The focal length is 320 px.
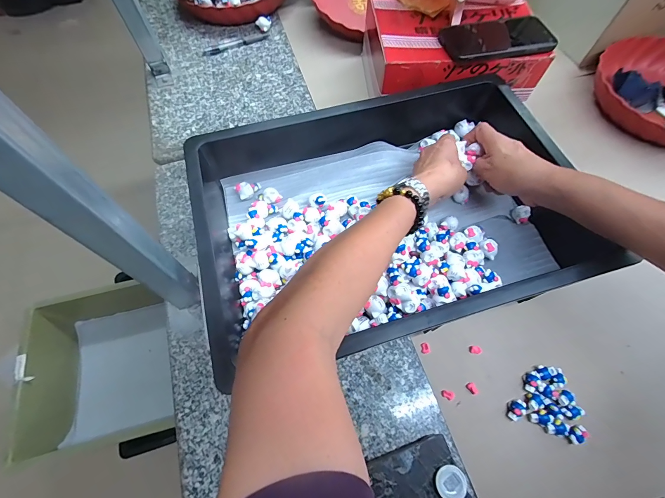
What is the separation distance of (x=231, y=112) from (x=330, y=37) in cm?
27.3

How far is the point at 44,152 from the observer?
0.188 m

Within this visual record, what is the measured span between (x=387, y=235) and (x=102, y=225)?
22.9 centimetres

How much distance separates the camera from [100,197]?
0.767 feet

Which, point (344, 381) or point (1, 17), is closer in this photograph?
point (344, 381)

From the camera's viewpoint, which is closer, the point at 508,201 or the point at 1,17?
the point at 508,201

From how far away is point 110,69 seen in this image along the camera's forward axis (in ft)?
6.862

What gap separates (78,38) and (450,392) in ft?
8.995

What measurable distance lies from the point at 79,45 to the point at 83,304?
198.7 centimetres

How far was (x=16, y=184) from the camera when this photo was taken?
0.595 ft

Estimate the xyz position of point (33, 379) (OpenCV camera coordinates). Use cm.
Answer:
(-67.4, 29.3, 71.4)

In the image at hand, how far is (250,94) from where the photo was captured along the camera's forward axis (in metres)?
0.569

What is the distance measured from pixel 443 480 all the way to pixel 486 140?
0.383 m

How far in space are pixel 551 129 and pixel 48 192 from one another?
34.05 inches

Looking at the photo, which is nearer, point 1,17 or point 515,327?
point 515,327

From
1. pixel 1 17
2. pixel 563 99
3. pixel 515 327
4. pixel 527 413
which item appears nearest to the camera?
pixel 527 413

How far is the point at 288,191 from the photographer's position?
46.5cm

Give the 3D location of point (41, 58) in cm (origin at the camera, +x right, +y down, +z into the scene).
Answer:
(-176.6, -115.7, 192.6)

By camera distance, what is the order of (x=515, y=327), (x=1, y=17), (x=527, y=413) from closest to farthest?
(x=527, y=413) < (x=515, y=327) < (x=1, y=17)

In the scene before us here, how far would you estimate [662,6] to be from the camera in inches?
20.64

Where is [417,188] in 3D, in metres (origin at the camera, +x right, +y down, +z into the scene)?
(0.089, -0.064, 0.331)

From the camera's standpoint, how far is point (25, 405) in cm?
69.1

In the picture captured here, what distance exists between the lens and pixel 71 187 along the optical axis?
20.4 cm
